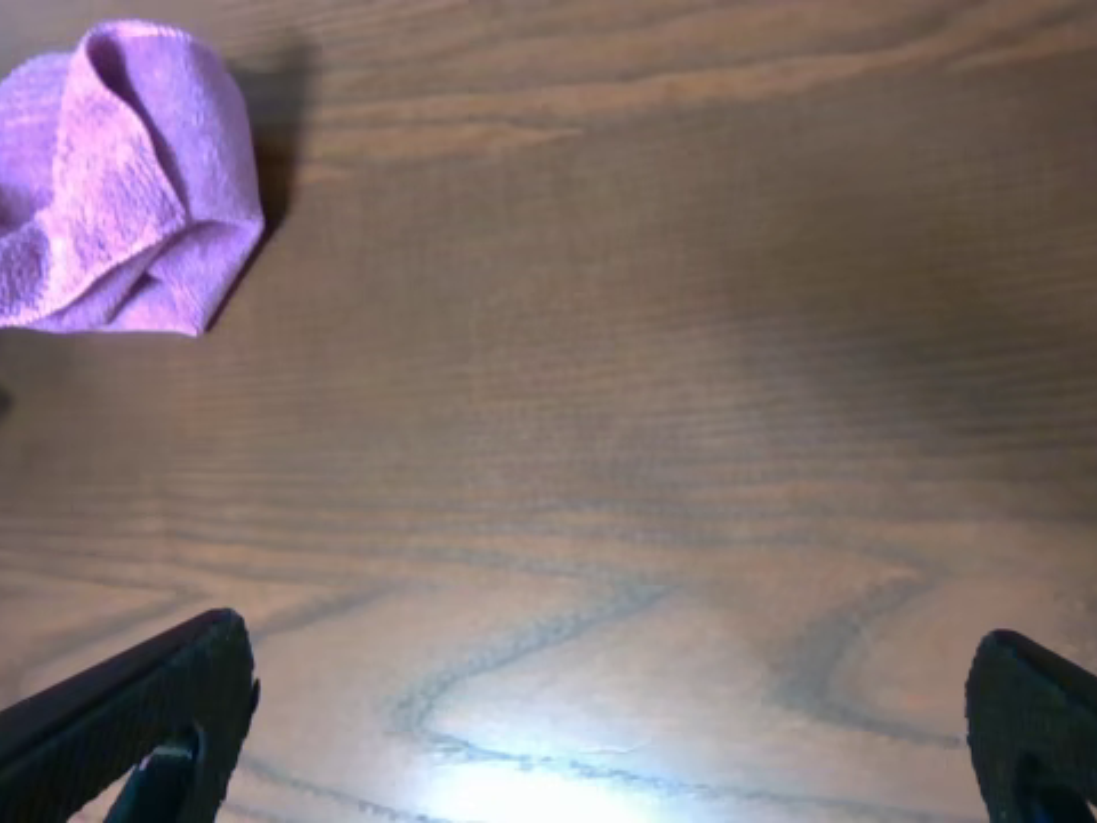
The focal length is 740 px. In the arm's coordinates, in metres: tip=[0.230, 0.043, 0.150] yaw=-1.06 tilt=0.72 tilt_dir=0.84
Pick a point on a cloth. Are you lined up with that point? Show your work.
Cloth: at (94, 225)
Going straight down, the gripper lands at: (738, 628)
Gap right in the picture ~ -0.241 m
Gap up in the picture ~ 0.150 m
Picture right, in the arm's axes = (cos(yaw), sin(yaw)) = (cos(-1.06), sin(-1.06)) = (0.489, -0.872)
Picture up, in the arm's axes = (-sin(yaw), cos(yaw)) = (0.872, 0.489)
Move = gap right * picture right + gap up * picture up = -0.241 * (0.489, -0.872) + 0.150 * (0.872, 0.489) = (0.013, 0.284) m
Target = tip + move = (0.230, 0.043) + (0.013, 0.284) = (0.243, 0.327) m
Length of the move = sqrt(0.013**2 + 0.284**2) = 0.284 m
Lined up (within 0.02 m)? 0.284 >= 0.02, so no
